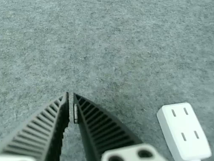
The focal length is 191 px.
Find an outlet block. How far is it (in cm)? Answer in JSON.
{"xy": [184, 130], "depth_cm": 16.6}
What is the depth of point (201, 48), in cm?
23.5
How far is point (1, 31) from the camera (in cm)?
23.7
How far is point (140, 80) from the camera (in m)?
0.212
